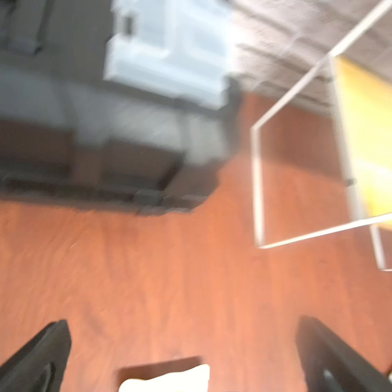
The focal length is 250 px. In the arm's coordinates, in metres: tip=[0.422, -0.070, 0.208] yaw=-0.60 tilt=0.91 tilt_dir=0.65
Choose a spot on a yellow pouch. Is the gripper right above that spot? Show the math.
Yellow pouch: pixel (166, 381)
Spot straight below the gripper: (117, 305)
Offset right in the image ≈ 0.057 m
Offset up in the image ≈ -0.070 m
Image right, in the arm's axes = (cos(yaw), sin(yaw)) = (cos(-0.60), sin(-0.60)) = (0.825, -0.565)
Image up, in the arm's axes = (-sin(yaw), cos(yaw)) = (0.565, 0.825)
Move = offset right × image right + offset up × image up = 0.057 × (0.825, -0.565) + (-0.070) × (0.565, 0.825) = (0.007, -0.090) m
Target = tip + move = (0.422, -0.070) + (0.007, -0.090) = (0.429, -0.160) m
Distance to move = √(0.007² + (-0.090)²) = 0.090 m
Lined up (within 0.02 m)? 0.090 ≥ 0.02, so no
